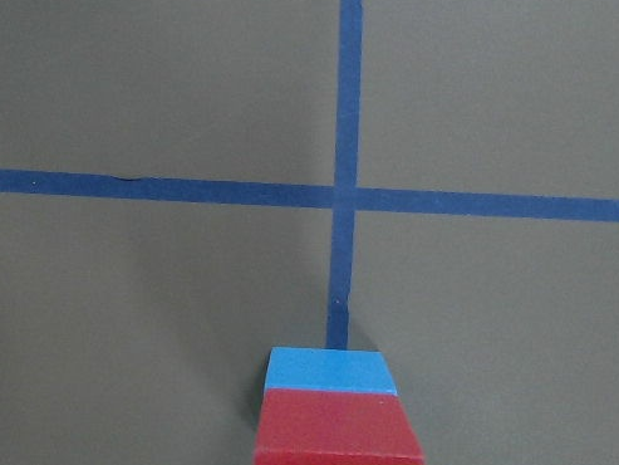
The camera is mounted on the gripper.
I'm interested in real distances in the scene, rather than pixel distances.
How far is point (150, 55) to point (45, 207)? 8.1 cm
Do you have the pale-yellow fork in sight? no
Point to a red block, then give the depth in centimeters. (335, 429), 18.6 cm
